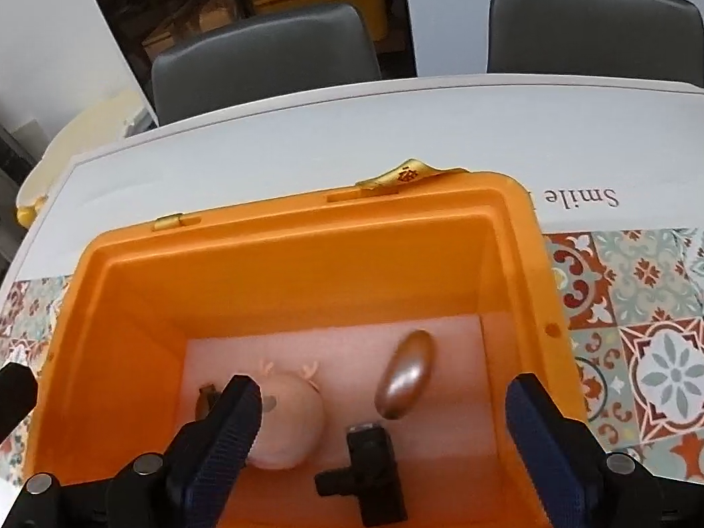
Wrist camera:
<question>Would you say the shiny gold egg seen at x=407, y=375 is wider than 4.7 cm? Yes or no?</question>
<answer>No</answer>
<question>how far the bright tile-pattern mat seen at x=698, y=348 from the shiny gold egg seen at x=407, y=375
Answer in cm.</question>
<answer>25.8 cm</answer>
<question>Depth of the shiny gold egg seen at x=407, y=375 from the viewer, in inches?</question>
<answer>10.1 in</answer>
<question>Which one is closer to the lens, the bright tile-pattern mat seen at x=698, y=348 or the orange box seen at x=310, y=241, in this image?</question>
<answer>The orange box</answer>
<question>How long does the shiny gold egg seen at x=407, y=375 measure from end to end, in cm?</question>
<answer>6.5 cm</answer>
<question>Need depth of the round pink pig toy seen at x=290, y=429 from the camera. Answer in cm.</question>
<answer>25.6 cm</answer>
